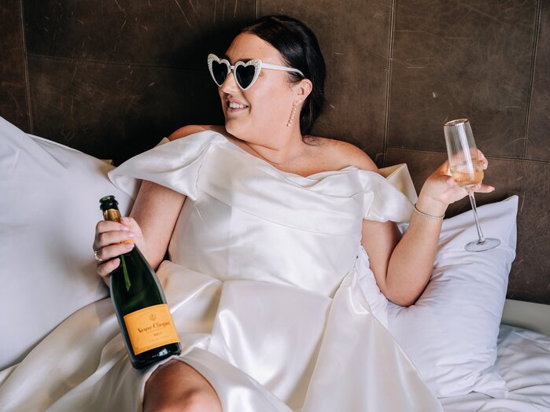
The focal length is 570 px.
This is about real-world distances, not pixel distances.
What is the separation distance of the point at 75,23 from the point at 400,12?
1.19 meters

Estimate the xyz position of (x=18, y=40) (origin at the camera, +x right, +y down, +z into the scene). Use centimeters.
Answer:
(-98, -64, 219)

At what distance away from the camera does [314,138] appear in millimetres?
1921

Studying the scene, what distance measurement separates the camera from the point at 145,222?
1.63 m

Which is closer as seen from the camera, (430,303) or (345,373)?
(345,373)

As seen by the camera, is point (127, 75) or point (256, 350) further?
point (127, 75)

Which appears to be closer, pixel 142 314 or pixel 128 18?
pixel 142 314

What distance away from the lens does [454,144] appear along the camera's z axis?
4.48 feet

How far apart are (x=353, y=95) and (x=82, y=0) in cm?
107

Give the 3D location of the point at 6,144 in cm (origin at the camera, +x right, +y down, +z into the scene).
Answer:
(-74, -17, 158)

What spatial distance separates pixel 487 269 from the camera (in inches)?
69.1

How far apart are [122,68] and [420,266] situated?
1.30 metres

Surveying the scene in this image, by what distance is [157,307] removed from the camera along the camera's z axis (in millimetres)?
1216

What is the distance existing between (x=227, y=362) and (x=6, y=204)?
0.77 m

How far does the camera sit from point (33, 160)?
5.29 ft

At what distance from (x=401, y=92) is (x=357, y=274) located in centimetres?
64

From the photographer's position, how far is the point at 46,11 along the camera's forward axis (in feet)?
7.06

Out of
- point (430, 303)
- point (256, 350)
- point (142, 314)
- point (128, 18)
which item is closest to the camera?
point (142, 314)

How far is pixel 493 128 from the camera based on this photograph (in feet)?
6.00

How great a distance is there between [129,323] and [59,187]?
1.94 ft

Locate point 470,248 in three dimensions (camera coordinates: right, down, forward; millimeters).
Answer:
(519, 114, 1495)

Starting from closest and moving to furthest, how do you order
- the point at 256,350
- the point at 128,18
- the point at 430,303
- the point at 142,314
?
the point at 142,314 → the point at 256,350 → the point at 430,303 → the point at 128,18

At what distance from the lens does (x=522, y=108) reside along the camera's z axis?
5.88 feet
